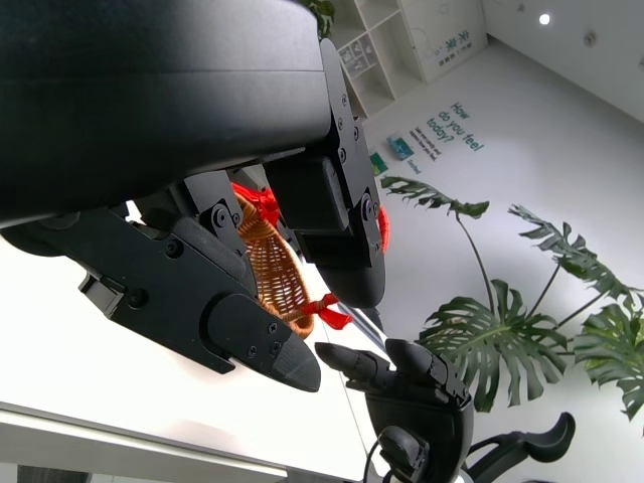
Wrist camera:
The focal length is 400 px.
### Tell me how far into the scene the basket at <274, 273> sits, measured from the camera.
49.9 cm

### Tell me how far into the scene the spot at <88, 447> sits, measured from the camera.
23.9 cm

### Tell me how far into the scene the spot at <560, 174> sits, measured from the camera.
281.2 cm

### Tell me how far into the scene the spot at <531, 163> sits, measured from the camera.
296.4 cm

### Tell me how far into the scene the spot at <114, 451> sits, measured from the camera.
25.2 cm

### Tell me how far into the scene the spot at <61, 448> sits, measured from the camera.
22.9 cm

